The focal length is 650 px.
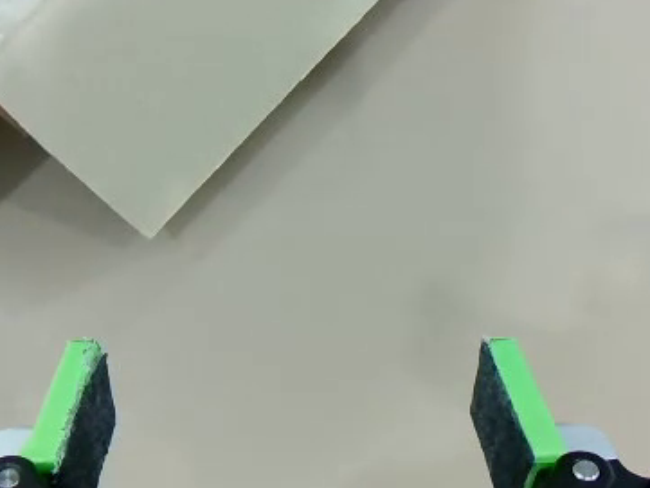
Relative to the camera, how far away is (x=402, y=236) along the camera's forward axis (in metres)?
0.37

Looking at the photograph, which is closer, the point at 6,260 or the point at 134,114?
the point at 134,114

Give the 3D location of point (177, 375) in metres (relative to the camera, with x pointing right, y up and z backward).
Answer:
(-0.082, -0.074, -0.353)

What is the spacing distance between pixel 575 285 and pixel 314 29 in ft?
0.69

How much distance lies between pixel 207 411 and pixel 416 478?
122 millimetres

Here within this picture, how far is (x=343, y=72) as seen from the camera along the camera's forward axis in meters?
0.38

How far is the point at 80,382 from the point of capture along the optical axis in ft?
0.39

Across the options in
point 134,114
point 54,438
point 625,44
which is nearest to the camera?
point 54,438

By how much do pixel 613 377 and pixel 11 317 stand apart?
35.9cm

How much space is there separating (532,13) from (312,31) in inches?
6.17

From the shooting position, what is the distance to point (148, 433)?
0.35 m

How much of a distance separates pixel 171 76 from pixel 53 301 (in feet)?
0.49

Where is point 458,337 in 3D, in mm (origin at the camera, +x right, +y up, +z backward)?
(75, -54, -361)

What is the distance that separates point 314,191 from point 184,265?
85 millimetres

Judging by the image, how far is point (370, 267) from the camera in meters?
0.36

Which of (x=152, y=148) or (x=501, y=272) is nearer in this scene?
(x=152, y=148)

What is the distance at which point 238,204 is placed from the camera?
1.205 feet

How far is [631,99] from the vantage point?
384mm

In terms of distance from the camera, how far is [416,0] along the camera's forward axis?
15.27 inches

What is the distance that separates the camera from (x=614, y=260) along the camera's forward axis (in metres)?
0.37

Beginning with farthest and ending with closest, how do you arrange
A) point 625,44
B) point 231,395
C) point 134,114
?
point 625,44, point 231,395, point 134,114

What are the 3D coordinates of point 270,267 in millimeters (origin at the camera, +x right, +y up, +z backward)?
(-30, -13, -363)

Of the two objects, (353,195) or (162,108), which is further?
(353,195)
